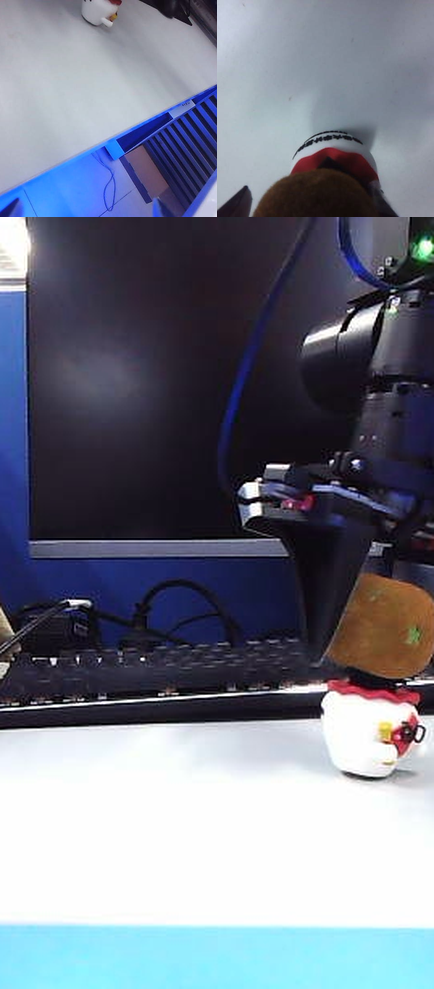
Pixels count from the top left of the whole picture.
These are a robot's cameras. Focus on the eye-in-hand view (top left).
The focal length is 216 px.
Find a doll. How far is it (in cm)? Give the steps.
Location: (97, 10)
Edge pixels: (81, 13), (116, 13)
Span in pixels = 116 - 81 = 35 px
Actual span ≈ 4.9 cm
Depth = focal length · actual span / span in pixels = 216 · 4.9 / 35 = 30.2 cm
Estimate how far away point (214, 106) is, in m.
0.997
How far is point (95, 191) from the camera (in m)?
1.007
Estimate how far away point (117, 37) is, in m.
0.348
